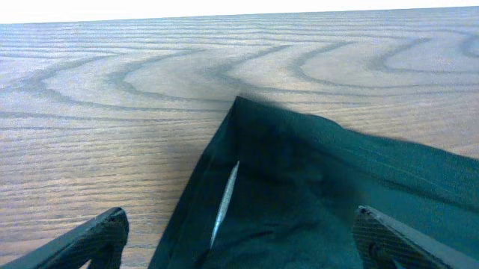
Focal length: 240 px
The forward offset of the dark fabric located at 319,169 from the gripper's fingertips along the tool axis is 12 centimeters.
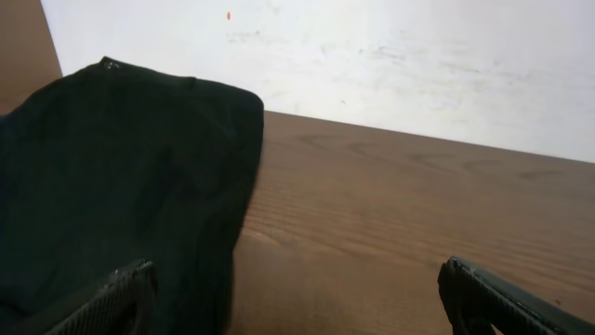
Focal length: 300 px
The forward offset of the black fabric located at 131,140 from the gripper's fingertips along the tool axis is 22 centimeters.
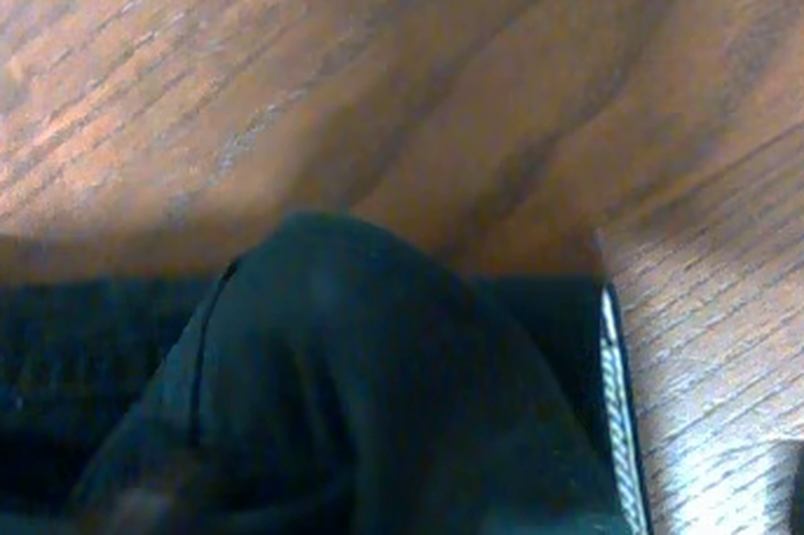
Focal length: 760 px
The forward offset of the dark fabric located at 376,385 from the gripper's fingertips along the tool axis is 5 centimeters.
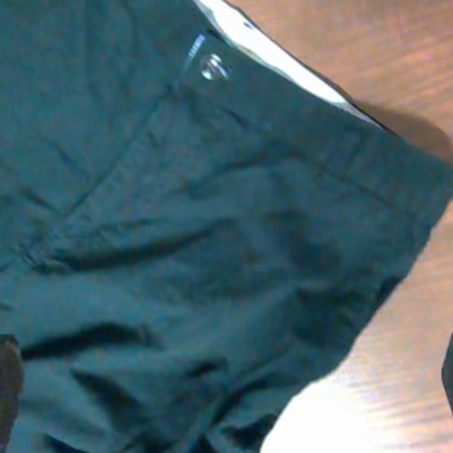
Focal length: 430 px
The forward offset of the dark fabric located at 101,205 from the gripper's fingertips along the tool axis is 23 centimeters.
